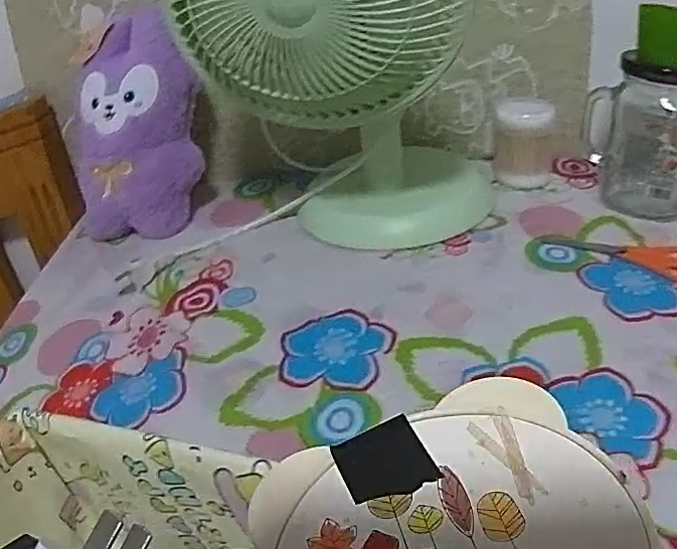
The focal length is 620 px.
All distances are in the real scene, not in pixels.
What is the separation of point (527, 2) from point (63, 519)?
56.0cm

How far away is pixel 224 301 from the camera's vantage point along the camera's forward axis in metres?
0.47

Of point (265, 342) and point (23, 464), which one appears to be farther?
point (265, 342)

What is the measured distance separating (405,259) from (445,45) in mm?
171

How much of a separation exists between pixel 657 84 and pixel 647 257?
5.63 inches

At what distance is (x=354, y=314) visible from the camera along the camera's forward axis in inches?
16.99

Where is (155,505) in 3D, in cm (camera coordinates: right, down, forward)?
(-7.9, 9.1, 23.8)

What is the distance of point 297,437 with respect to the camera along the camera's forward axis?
343 mm

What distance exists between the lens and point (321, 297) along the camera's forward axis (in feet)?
1.49

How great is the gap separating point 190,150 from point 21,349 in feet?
0.76

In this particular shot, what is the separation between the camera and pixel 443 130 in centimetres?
62.3

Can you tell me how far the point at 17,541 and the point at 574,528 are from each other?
12.6 centimetres

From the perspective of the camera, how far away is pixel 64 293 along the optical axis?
52.8 centimetres

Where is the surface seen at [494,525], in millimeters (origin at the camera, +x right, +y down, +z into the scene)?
(27, 44, 101)

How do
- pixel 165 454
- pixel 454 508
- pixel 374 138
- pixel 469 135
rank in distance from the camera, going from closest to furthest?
pixel 454 508, pixel 165 454, pixel 374 138, pixel 469 135

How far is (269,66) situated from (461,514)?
13.96 inches

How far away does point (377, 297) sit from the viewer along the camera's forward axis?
1.460 feet

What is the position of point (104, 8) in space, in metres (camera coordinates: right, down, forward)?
(-0.250, -0.283, 0.573)

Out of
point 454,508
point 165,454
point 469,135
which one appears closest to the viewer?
point 454,508

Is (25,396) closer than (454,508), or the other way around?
(454,508)

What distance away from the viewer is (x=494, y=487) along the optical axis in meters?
0.11

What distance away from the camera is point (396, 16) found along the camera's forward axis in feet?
1.19

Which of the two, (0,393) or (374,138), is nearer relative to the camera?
(0,393)
